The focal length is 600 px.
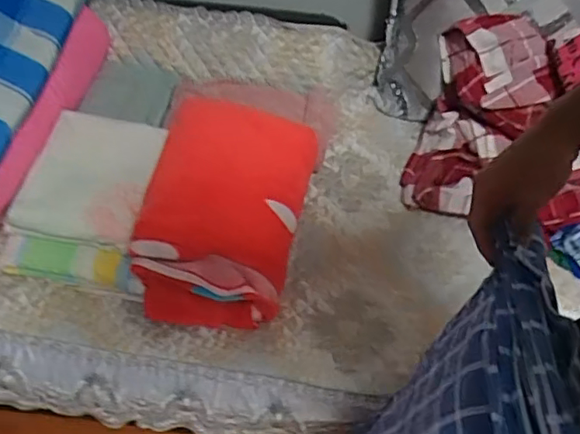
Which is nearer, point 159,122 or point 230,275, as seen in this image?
point 230,275

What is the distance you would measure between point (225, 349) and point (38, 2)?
0.716 meters

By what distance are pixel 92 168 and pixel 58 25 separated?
0.971 ft

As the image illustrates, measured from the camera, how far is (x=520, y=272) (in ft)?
1.766

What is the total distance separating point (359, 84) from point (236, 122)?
400 mm

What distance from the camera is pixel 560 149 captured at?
1.708 feet

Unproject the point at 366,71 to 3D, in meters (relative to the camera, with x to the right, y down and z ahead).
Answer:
(0.168, -0.323, 1.330)

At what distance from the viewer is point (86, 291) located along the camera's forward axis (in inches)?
40.37

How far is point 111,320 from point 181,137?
336mm

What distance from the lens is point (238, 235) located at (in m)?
0.977

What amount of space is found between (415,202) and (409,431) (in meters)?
0.613

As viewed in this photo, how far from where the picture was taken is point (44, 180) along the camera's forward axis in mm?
1018

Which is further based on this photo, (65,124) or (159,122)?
(159,122)

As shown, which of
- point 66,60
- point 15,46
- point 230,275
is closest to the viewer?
point 230,275

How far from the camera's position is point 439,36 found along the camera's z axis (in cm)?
116.9

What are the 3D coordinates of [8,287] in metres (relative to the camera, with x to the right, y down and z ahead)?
(-0.485, 0.123, 1.020)

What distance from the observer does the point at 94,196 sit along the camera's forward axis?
1.029m

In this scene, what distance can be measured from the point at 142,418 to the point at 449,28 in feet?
3.014

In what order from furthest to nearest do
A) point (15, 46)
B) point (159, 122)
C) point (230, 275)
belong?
point (159, 122) → point (15, 46) → point (230, 275)

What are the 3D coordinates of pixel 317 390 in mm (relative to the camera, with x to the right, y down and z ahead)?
(45, 281, 967)

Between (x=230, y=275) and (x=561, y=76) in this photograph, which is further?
(x=561, y=76)

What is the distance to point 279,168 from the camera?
3.504 ft

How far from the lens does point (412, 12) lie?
1.235 meters
